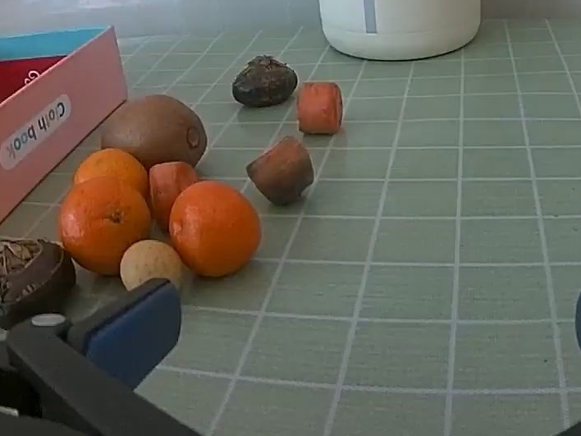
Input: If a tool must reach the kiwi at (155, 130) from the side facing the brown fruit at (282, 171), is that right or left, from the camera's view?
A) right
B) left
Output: A
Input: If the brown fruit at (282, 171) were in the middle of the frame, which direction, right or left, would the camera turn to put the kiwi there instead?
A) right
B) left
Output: B
